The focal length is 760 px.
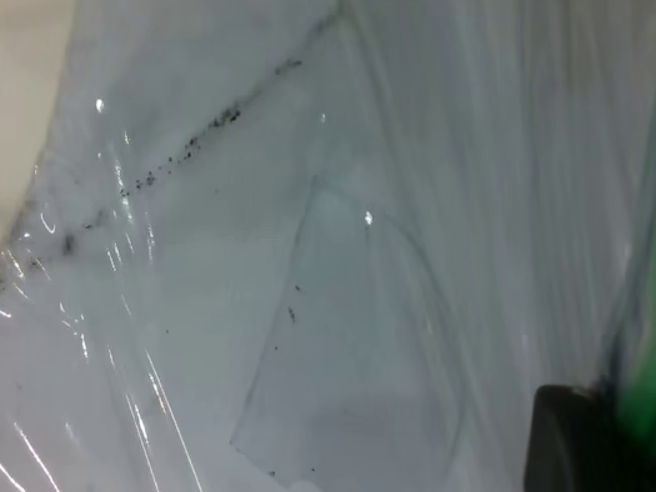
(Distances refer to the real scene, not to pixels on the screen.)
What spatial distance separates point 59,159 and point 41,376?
0.271ft

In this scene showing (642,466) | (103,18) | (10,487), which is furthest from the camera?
(103,18)

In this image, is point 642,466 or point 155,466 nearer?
point 642,466

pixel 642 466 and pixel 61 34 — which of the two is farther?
pixel 61 34

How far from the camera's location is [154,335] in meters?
0.273

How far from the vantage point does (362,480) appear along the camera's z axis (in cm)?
26.3

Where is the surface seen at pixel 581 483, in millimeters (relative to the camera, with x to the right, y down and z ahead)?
(35, 33, 107)

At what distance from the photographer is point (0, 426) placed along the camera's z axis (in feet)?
0.873

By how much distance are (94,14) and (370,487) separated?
0.692 feet

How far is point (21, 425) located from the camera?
26.6 cm

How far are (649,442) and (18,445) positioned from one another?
0.732ft

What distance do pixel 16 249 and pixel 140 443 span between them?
0.284 feet

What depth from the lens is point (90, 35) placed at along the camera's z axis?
30.2 cm

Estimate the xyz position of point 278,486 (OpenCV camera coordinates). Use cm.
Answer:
(-1.7, 8.3, 26.2)

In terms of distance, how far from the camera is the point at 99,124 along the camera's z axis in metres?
0.293

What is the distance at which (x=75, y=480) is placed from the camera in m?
0.262

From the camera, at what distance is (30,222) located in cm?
28.4

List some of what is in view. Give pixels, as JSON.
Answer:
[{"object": "small clear pocket", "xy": [354, 360]}]
